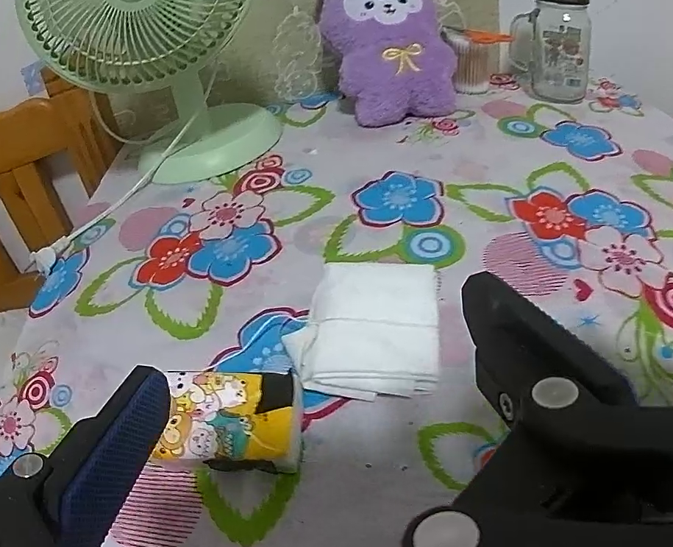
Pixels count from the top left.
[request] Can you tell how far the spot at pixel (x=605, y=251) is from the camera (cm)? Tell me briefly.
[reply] Close to 28.4 cm.
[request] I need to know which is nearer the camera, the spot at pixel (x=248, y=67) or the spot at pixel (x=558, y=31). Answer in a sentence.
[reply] The spot at pixel (x=558, y=31) is nearer the lens.
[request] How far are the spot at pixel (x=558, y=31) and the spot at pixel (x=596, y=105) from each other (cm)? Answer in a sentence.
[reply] I get 11.0 cm.
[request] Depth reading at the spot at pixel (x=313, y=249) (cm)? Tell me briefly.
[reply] Somewhere near 33.5 cm.
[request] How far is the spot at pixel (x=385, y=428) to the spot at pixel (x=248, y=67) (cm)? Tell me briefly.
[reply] Approximately 50.9 cm.
